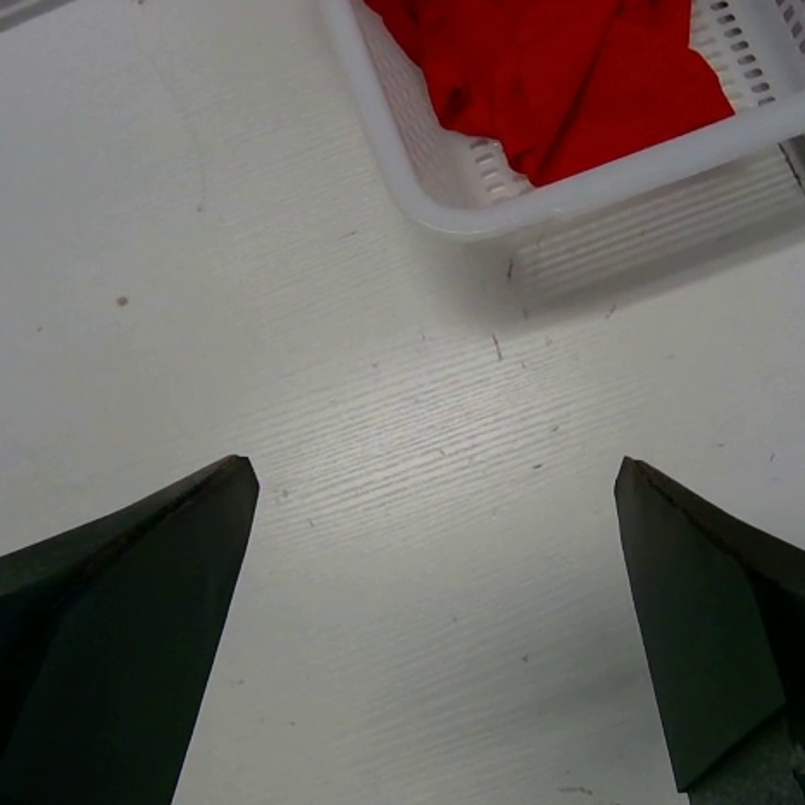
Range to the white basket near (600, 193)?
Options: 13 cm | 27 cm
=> 27 cm
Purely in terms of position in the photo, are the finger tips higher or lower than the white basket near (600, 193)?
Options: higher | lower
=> lower
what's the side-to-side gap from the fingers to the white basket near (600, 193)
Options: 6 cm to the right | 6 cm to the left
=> 6 cm to the right
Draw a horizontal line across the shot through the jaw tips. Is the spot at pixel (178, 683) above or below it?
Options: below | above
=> below
